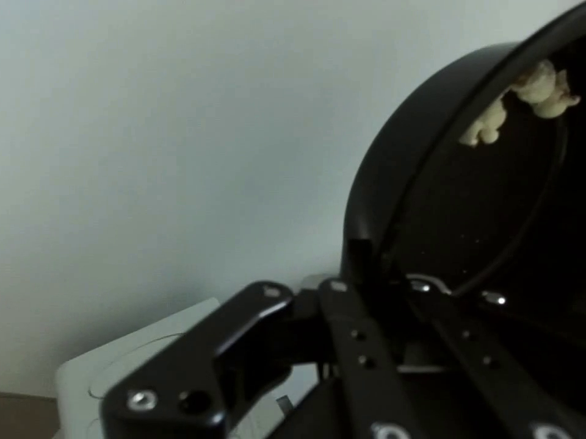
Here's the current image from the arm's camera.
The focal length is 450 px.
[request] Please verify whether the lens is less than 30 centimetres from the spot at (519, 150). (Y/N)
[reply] Y.
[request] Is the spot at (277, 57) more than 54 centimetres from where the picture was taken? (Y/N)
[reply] N.
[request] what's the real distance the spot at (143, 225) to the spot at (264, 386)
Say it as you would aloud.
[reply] Sixteen centimetres.
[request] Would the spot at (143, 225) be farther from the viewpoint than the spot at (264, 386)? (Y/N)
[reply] Y.
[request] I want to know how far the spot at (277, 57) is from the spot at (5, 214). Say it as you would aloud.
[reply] Fifteen centimetres.
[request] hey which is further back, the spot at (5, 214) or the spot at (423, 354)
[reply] The spot at (5, 214).
